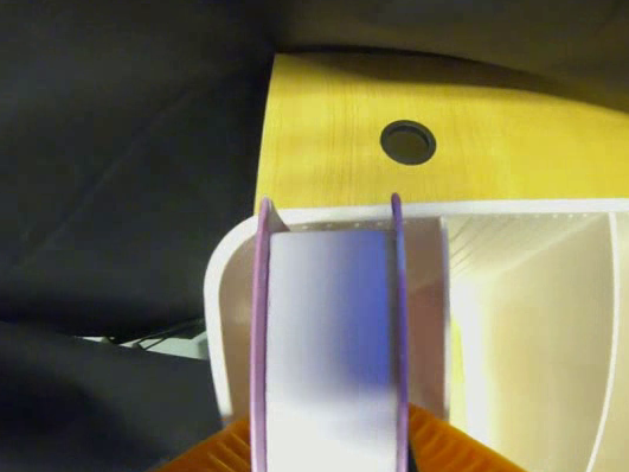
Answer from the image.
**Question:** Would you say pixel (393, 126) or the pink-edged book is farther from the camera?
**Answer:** pixel (393, 126)

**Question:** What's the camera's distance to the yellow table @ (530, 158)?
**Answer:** 37.1cm

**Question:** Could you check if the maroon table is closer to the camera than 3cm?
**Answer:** not in this picture

